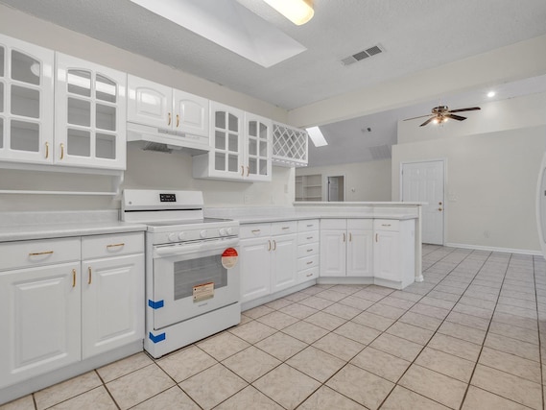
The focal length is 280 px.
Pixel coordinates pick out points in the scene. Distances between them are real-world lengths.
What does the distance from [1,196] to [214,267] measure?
1576mm

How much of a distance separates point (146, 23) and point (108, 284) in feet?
6.68

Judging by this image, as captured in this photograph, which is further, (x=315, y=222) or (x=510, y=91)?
(x=510, y=91)

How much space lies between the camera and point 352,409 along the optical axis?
1454mm

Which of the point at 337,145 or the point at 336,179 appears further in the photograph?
the point at 336,179

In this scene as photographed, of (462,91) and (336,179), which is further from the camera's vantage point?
(336,179)

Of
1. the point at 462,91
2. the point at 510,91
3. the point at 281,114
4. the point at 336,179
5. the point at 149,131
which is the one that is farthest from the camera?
the point at 336,179

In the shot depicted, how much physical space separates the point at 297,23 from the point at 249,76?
121 cm

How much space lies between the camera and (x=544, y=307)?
9.38 ft

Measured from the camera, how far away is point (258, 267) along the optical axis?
2.78 m

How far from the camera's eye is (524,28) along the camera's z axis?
2421 millimetres

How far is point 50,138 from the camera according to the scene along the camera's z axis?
74.1 inches

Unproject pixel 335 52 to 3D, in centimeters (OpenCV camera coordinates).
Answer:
(61, -150, 278)

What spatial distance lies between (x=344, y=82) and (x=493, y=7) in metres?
1.50

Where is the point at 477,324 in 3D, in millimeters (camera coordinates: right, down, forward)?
(1789, 1042, 2488)

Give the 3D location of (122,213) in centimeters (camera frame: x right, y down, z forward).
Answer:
(-129, 7, 238)

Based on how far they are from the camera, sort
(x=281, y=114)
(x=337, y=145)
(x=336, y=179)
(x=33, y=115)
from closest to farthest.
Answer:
1. (x=33, y=115)
2. (x=281, y=114)
3. (x=337, y=145)
4. (x=336, y=179)

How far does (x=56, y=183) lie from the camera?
2.16 metres

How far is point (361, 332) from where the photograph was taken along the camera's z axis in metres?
2.29

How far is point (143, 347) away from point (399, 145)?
7.15 meters

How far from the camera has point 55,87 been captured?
189cm

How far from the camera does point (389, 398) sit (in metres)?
1.53

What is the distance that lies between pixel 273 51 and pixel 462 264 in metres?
4.49
